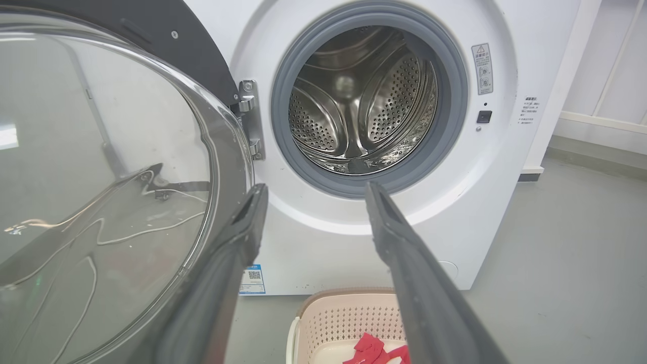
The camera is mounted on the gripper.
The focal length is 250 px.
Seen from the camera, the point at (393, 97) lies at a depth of 783 millimetres.
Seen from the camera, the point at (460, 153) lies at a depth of 472 millimetres.
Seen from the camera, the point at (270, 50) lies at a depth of 392 millimetres.
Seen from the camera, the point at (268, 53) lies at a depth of 394 millimetres.
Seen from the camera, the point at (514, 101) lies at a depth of 410 millimetres.
